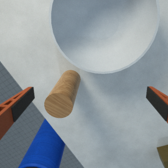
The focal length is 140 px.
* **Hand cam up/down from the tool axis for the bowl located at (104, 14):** Up
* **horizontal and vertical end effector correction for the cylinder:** 3.2 centimetres to the left, 1.6 centimetres down
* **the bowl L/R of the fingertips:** Right
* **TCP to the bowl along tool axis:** 10.3 centimetres
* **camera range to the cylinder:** 16.1 centimetres
